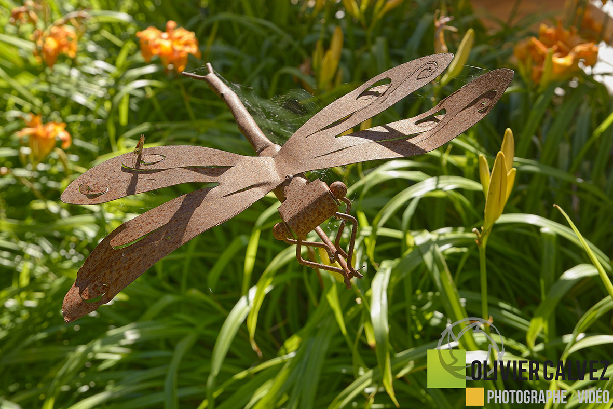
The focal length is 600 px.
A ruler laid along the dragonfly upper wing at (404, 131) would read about 22.8 centimetres.
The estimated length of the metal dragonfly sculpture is 45.4 centimetres.
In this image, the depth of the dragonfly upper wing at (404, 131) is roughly 57.4 centimetres.
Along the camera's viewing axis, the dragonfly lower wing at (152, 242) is 51.7 centimetres out.
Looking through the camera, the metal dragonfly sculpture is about 56.0 centimetres away.
